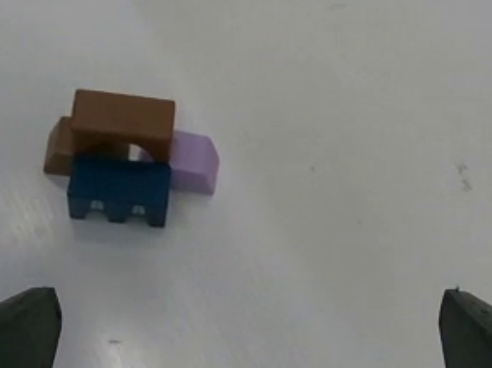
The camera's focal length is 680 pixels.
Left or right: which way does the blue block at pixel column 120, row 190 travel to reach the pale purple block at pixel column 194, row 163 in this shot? right
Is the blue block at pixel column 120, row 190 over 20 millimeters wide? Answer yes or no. Yes.
